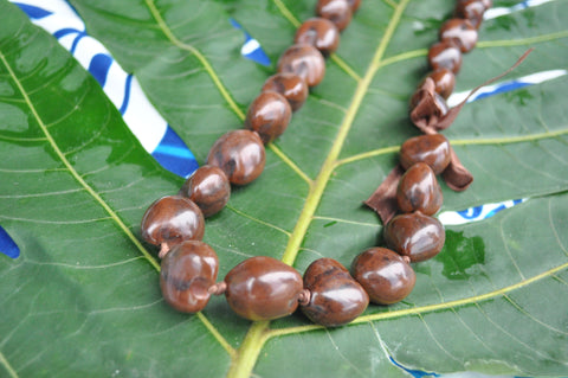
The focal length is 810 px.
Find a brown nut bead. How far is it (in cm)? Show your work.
Location: (263, 288)
Edges: (226, 288), (301, 289)
Span in the image = sqrt((301 - 226)**2 + (289 - 288)**2) = 75 px
Actual span ~ 2.7 cm
Depth = focal length * actual span / span in the image = 810 * 2.7 / 75 = 29.2 cm
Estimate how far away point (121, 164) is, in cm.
34.1
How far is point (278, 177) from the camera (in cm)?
35.4
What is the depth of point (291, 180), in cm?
35.3
